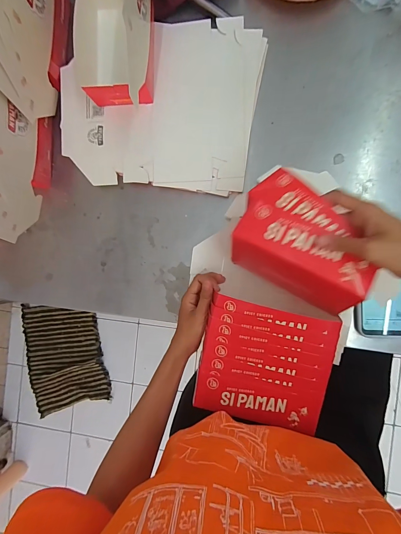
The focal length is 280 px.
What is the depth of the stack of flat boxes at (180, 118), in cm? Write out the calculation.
Opposite edges: (60, 103), (256, 103)
Actual size ~ 36.0 cm
Size in the image = 256 - 60 = 196 px
Depth = focal length * actual size / size in the image = 280 * 36.0 / 196 = 51.4 cm
